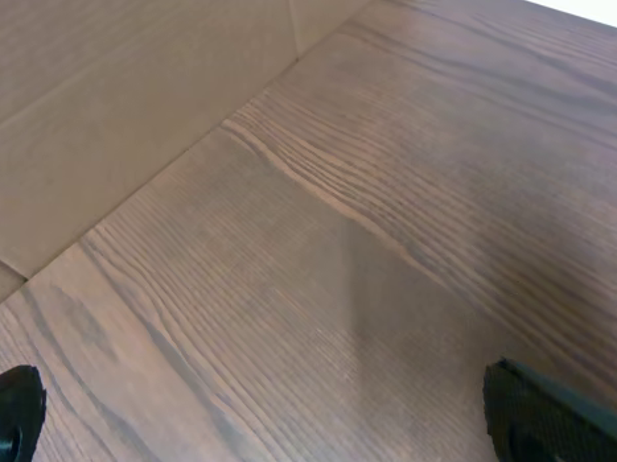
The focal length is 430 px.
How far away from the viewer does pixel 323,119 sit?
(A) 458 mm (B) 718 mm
A
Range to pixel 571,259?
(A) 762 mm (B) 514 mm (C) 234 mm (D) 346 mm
D
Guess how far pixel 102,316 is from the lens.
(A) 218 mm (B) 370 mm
B
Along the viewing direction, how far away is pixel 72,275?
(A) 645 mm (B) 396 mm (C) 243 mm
B
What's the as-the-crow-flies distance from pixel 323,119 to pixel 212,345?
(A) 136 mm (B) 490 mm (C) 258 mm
C
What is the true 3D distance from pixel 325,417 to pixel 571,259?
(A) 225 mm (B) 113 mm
A
